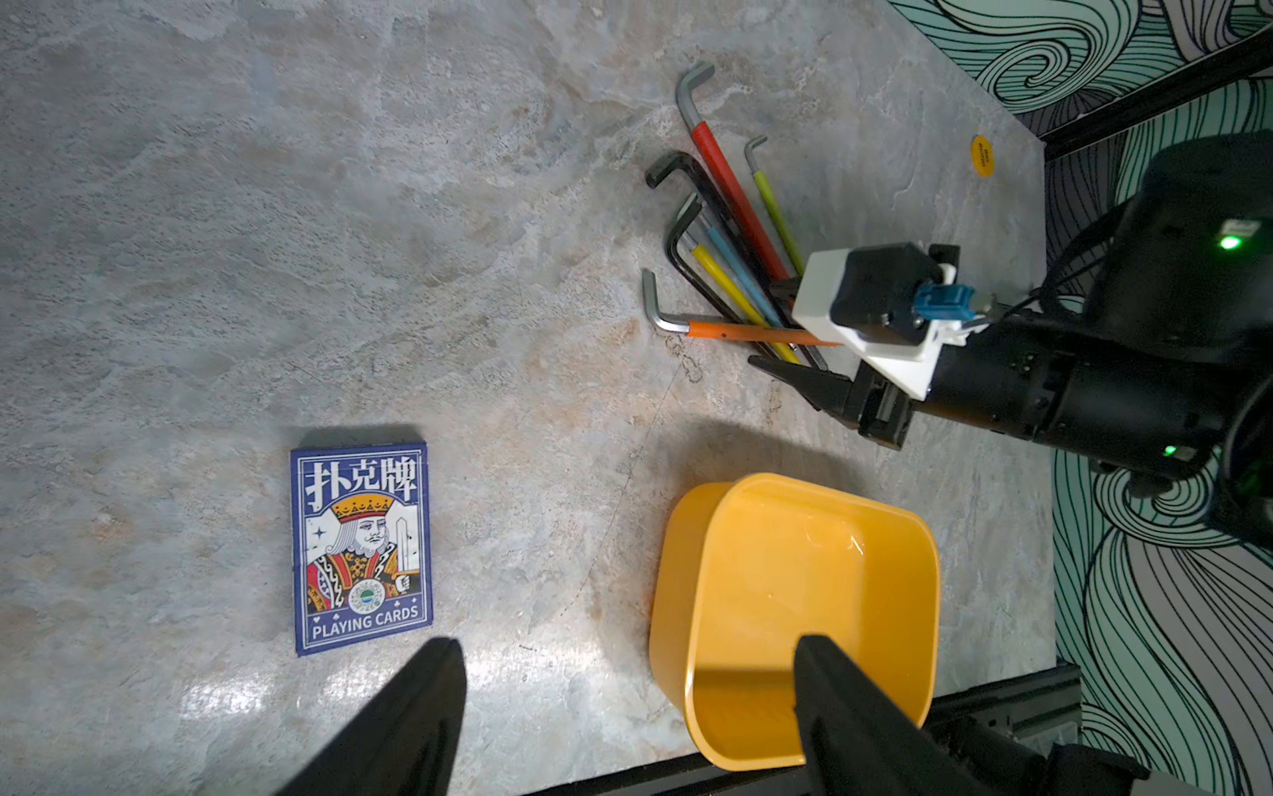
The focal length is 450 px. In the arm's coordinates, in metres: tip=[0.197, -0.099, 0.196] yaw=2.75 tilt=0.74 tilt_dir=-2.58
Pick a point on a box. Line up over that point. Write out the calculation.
Box: pixel (793, 592)
Going straight down, the gripper lands at: (477, 531)
Error right in the picture ≈ 0.251 m
Error up in the picture ≈ -0.062 m
Picture right, in the arm's axes = (cos(yaw), sin(yaw)) = (cos(2.75), sin(2.75)) = (-0.924, 0.382)
Picture up, in the arm's axes = (-sin(yaw), cos(yaw)) = (-0.382, -0.924)
Move = error right × picture right + error up × picture up = 0.251 × (-0.924, 0.382) + (-0.062) × (-0.382, -0.924) = (-0.208, 0.153) m
Target = tip + move = (0.197, -0.099) + (-0.208, 0.153) = (-0.011, 0.054) m
Length of the move = √((-0.208)² + 0.153²) = 0.258 m
Lined up before the move (within 0.02 m)? 0.258 ≥ 0.02, so no
